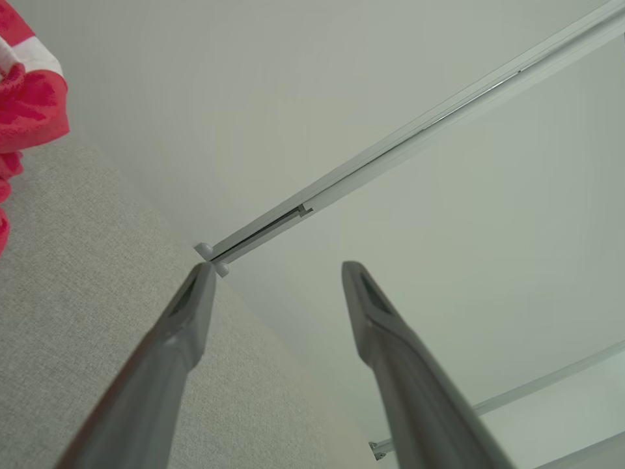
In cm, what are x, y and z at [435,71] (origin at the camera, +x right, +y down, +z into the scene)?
(25.2, -33.6, 68.8)

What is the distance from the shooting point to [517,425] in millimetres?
1227

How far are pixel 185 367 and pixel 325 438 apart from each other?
477 millimetres

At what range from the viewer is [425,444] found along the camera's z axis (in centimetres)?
5.5

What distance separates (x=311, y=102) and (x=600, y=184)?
2.585 feet

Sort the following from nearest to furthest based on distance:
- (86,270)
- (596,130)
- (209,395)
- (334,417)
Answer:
1. (86,270)
2. (209,395)
3. (334,417)
4. (596,130)

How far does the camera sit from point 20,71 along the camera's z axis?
0.16 m

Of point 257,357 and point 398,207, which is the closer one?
point 257,357

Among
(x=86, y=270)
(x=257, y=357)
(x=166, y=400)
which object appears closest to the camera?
(x=166, y=400)

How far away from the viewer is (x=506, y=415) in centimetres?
119.7

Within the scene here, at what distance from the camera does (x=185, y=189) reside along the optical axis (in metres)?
0.72

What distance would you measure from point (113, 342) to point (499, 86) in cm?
84.2

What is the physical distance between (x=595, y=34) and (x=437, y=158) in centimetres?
38.7

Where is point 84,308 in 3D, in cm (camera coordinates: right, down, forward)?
(-16.3, 5.3, 21.2)

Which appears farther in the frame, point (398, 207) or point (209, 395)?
point (398, 207)

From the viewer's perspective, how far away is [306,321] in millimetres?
941

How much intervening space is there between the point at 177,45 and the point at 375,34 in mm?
379

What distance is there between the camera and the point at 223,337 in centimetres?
36.0

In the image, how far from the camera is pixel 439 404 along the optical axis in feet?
0.20

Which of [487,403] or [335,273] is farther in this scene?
[487,403]

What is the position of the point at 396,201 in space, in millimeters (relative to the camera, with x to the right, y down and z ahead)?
(207, -80, 812)

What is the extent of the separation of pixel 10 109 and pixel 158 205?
23.46 inches

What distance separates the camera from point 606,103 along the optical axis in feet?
2.55
